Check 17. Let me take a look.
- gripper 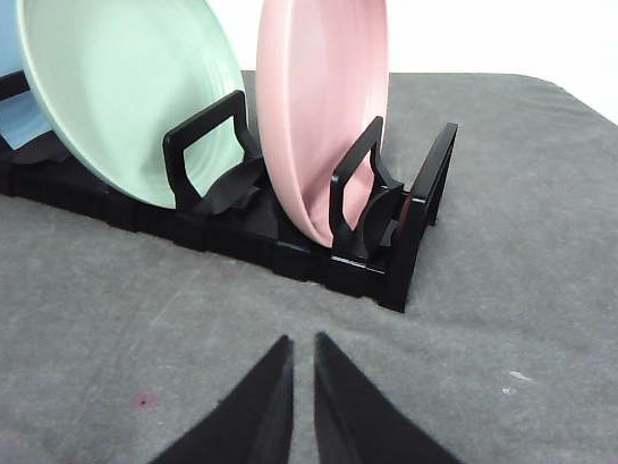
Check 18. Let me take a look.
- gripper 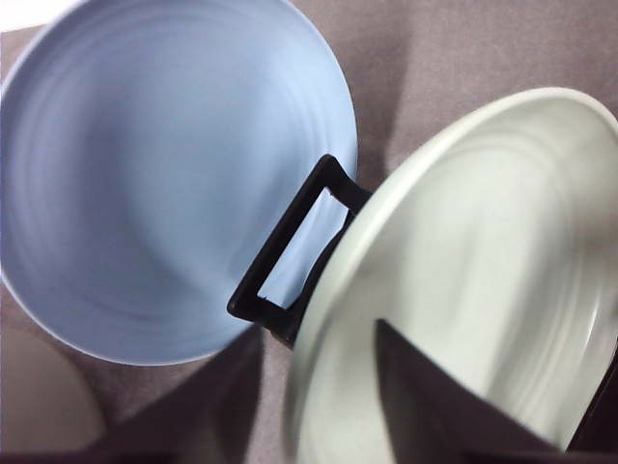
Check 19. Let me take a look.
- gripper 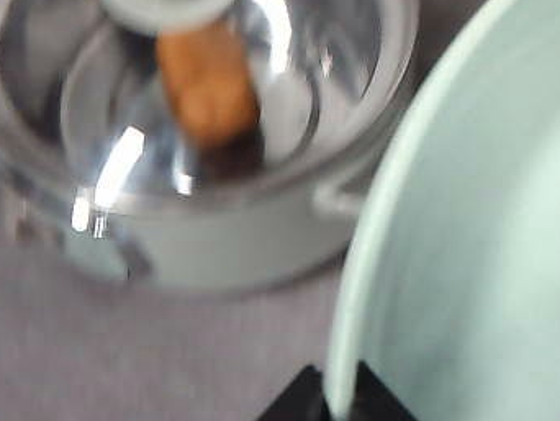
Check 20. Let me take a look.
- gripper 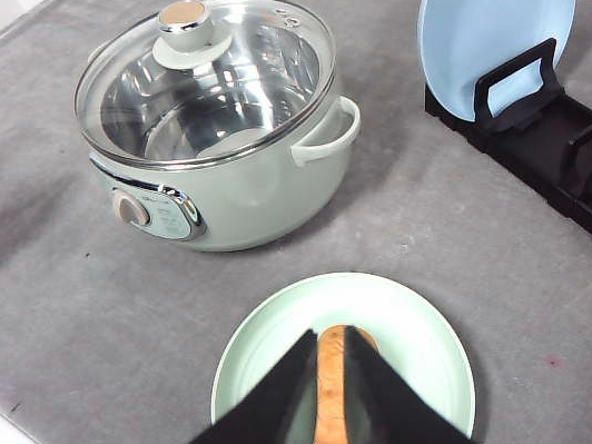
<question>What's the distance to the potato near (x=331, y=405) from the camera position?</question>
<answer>I'd estimate 352 mm.</answer>
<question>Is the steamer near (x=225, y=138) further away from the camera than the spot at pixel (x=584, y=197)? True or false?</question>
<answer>True</answer>
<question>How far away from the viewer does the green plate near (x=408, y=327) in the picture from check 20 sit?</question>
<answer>It's roughly 414 mm from the lens.</answer>
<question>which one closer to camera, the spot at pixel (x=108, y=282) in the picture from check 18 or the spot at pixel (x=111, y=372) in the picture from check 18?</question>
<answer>Should be the spot at pixel (x=108, y=282) in the picture from check 18.</answer>
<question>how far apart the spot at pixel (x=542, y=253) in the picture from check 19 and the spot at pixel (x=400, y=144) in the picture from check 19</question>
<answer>Around 62 mm.</answer>
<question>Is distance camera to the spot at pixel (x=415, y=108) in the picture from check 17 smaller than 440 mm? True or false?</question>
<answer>False</answer>
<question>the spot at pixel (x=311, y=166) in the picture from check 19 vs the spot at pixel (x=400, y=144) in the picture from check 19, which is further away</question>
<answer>The more distant is the spot at pixel (x=311, y=166) in the picture from check 19.</answer>
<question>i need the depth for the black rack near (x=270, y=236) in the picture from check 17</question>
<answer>I'd estimate 331 mm.</answer>
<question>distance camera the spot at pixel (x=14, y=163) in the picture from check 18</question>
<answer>The spot at pixel (x=14, y=163) in the picture from check 18 sits about 174 mm away.</answer>
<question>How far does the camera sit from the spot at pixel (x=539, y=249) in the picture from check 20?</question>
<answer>Looks like 450 mm.</answer>
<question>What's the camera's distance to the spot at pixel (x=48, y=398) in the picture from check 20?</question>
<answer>Around 449 mm.</answer>
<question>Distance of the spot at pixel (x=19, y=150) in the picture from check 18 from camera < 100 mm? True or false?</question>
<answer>False</answer>
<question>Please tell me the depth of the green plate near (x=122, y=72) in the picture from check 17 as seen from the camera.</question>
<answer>It's 365 mm away.</answer>
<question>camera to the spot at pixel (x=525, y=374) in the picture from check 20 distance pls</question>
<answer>About 387 mm.</answer>
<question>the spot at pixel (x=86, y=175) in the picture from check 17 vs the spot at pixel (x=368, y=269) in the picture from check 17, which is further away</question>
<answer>The spot at pixel (x=86, y=175) in the picture from check 17, it's more distant.</answer>
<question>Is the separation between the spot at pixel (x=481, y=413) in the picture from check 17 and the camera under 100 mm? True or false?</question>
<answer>False</answer>
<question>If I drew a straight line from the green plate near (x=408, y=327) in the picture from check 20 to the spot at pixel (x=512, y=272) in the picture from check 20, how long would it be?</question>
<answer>112 mm</answer>
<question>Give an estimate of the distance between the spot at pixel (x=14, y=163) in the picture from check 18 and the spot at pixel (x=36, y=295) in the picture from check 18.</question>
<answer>Somewhere around 58 mm.</answer>
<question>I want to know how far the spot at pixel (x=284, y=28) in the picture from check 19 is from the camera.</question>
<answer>490 mm or so.</answer>
